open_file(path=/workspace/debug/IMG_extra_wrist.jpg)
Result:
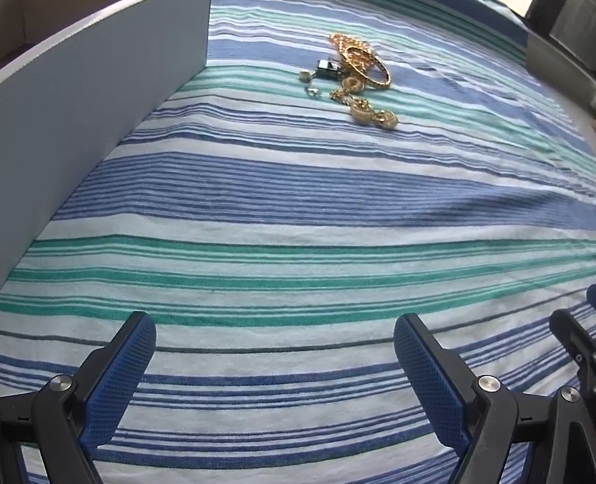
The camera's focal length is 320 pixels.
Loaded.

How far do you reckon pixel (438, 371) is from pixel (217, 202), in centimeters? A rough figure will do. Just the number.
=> 16
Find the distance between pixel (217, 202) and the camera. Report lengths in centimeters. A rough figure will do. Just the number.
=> 19
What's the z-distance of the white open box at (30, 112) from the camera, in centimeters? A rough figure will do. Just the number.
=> 11
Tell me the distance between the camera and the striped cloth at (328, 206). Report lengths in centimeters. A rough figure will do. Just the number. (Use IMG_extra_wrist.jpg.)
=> 21
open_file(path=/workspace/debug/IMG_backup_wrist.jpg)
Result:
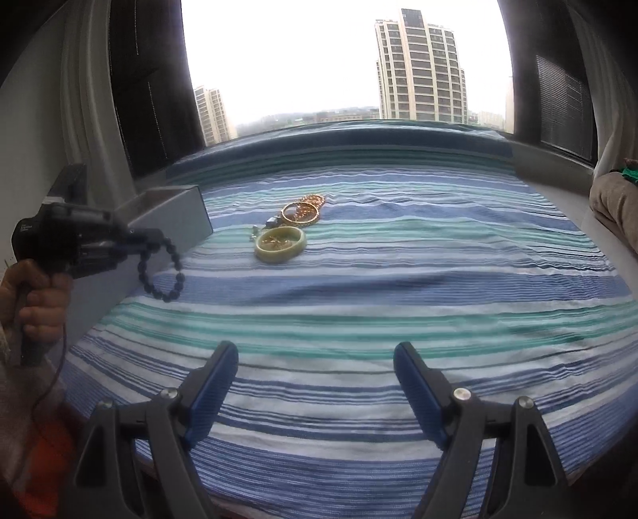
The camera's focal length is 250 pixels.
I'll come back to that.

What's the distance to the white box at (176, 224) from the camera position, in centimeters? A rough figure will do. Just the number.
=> 37
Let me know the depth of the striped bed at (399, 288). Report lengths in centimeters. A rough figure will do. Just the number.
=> 25
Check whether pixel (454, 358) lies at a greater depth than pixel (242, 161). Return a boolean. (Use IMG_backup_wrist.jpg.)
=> False
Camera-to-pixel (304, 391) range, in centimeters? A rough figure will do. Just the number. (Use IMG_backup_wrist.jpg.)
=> 18
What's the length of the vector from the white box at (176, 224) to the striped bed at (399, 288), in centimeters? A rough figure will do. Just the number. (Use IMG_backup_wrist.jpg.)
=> 37
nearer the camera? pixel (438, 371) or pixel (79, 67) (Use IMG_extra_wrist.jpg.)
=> pixel (438, 371)
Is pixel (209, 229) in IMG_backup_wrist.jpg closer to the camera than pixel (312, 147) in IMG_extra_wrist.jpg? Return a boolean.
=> False
